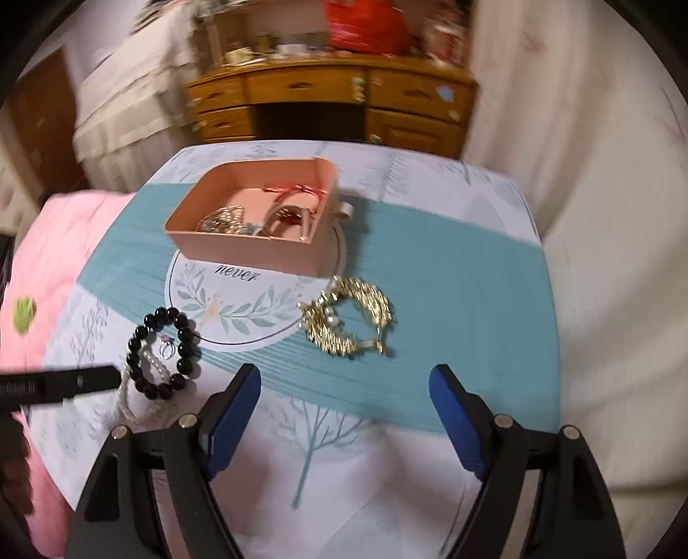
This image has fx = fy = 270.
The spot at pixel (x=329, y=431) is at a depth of 0.18m.
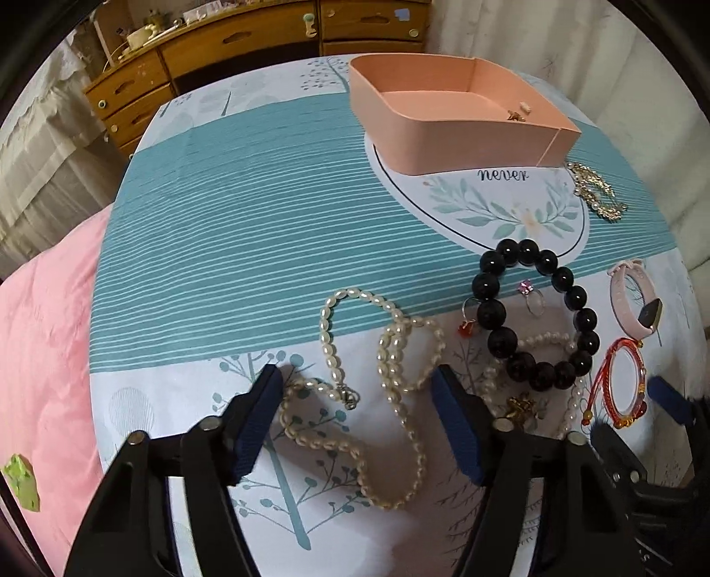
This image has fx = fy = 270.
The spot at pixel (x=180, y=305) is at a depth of 0.14m.
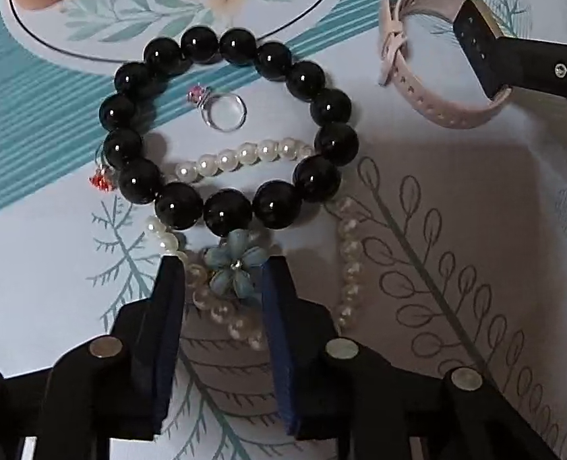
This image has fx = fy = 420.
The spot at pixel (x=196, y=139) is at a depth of 0.15m.
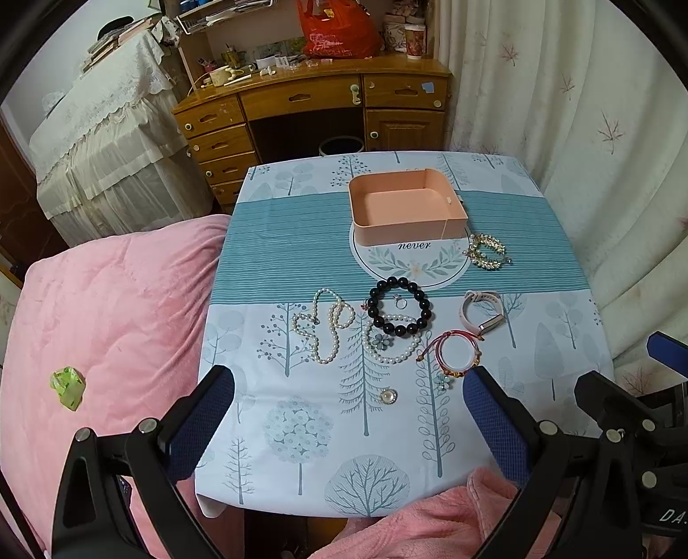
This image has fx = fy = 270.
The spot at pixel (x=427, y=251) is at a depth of 0.42m.
